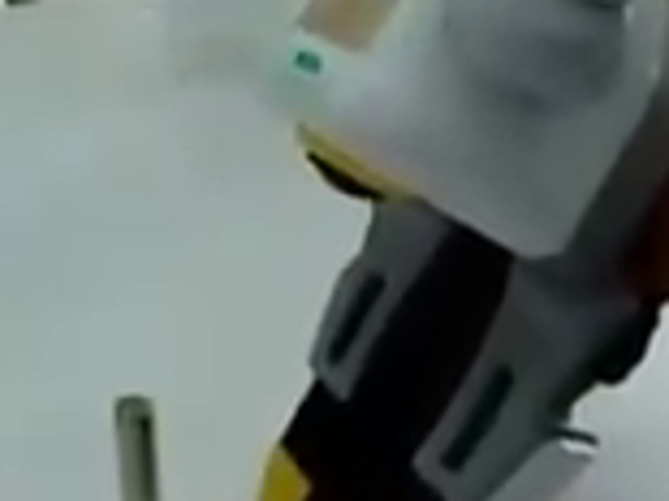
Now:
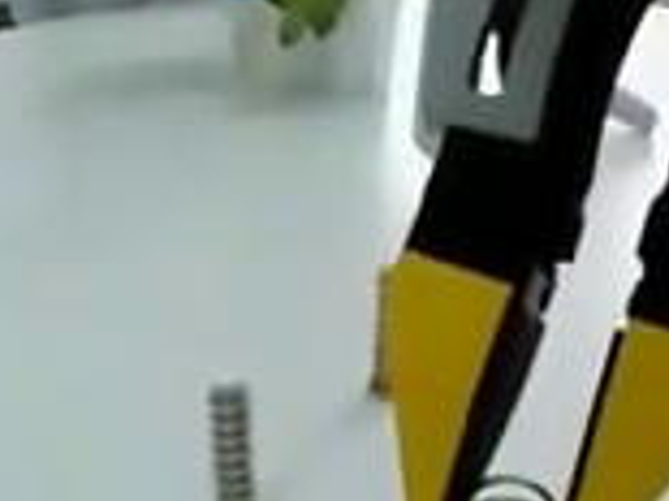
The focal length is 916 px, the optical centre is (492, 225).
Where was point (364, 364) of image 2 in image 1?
hidden
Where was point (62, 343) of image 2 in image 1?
[209, 271]
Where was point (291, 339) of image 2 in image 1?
hidden
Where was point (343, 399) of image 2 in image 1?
hidden
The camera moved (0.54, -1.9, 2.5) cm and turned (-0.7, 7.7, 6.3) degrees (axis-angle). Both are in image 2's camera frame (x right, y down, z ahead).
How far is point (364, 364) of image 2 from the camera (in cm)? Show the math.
Match in image 1: hidden, so can't triangulate
Depth by eye ≈ 40.7 cm
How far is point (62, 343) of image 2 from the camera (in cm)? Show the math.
Match in image 1: (209, 271)
Lens distortion: too large to triangulate
Depth by eye ≈ 39.4 cm
